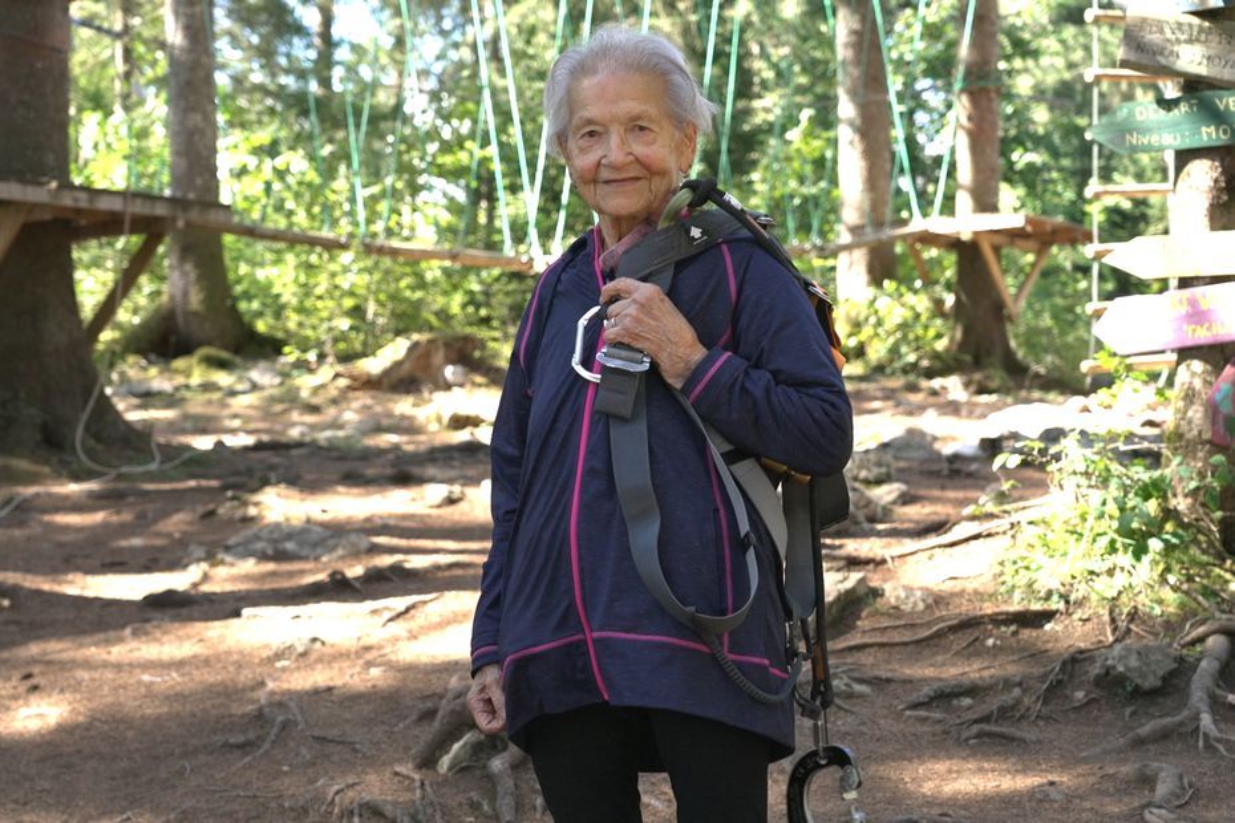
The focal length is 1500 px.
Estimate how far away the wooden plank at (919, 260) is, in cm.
1230.5
